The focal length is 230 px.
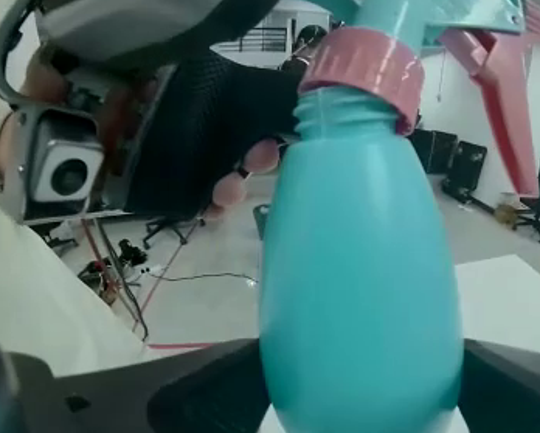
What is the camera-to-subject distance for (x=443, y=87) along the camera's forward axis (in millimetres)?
3119

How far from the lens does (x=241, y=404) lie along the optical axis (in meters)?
0.068

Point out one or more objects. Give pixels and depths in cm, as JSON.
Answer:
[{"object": "teal spray bottle", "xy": [360, 298], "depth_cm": 5.2}]

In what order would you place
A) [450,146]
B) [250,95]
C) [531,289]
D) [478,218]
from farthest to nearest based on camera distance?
1. [450,146]
2. [478,218]
3. [531,289]
4. [250,95]

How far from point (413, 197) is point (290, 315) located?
0.047 metres

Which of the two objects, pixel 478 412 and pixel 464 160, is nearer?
pixel 478 412

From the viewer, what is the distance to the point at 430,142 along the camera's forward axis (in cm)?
310.4

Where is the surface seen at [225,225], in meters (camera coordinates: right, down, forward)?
(-0.513, 0.105, 2.854)

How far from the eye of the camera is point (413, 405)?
47 mm

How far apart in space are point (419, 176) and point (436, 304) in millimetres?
37

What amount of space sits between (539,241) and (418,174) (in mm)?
3559

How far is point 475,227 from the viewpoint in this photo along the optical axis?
6.930 feet

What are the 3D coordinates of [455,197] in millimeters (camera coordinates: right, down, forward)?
(2916, -352, 2940)

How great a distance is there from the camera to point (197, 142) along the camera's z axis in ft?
0.388

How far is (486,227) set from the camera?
207.1 centimetres

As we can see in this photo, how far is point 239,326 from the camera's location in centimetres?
155.7

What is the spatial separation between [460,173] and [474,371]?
407.7 centimetres

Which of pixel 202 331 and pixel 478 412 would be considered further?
pixel 202 331
